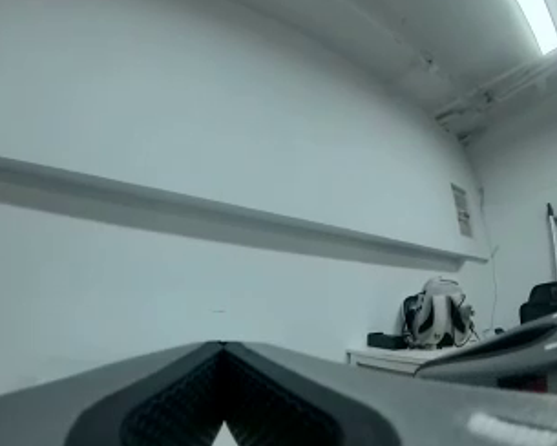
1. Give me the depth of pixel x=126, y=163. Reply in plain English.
Approximately 96.9 centimeters.
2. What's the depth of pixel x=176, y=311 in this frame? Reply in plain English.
Maybe 107.4 centimeters.
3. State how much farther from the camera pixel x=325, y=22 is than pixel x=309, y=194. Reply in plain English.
Depth difference is 28.1 centimeters.
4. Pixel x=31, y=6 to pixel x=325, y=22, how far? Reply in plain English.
That's roughly 189.7 centimeters.
